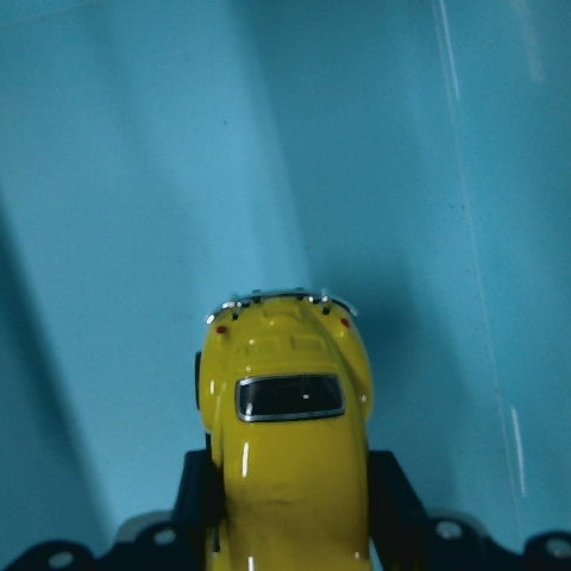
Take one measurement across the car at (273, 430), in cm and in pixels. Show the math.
Real span ≈ 4.1 cm
Endpoints: (205, 430), (365, 430)
Span in the image = 365 − 205 = 160 px
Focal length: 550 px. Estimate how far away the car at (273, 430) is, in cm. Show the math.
Depth = focal length × real span / span in the image = 550 × 4.1 / 160 = 14.1 cm
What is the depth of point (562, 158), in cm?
15.6
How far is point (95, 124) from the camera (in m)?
0.186
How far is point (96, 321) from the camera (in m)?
0.198
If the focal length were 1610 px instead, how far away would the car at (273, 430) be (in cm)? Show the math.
Depth = focal length × real span / span in the image = 1610 × 4.1 / 160 = 41.3 cm
